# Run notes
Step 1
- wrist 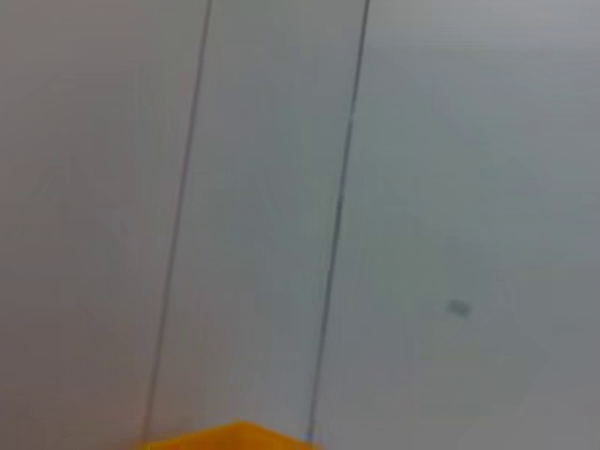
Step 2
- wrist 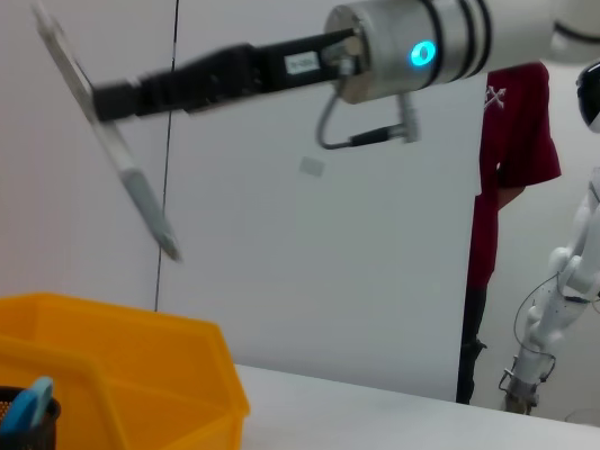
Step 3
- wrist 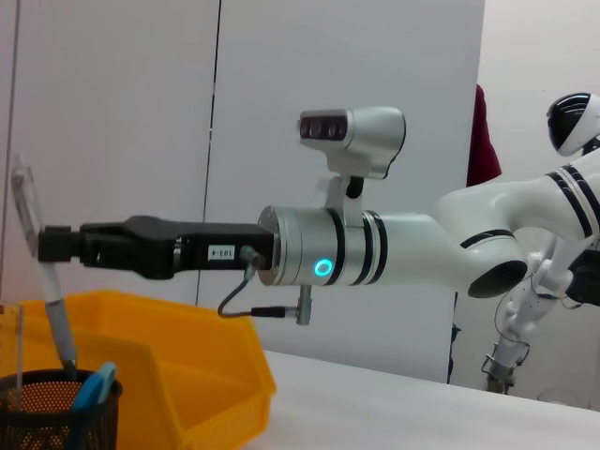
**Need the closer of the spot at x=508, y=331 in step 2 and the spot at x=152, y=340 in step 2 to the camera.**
spot at x=152, y=340 in step 2

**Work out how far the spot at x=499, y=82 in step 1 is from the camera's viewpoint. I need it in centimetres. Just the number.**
83

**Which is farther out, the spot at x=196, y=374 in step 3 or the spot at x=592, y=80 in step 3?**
spot at x=592, y=80 in step 3

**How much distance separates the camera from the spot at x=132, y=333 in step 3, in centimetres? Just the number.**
58

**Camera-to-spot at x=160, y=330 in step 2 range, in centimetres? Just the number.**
54

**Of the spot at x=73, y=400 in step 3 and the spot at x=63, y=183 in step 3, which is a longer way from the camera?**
spot at x=63, y=183 in step 3

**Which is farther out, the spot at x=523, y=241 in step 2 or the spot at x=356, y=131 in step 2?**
spot at x=523, y=241 in step 2

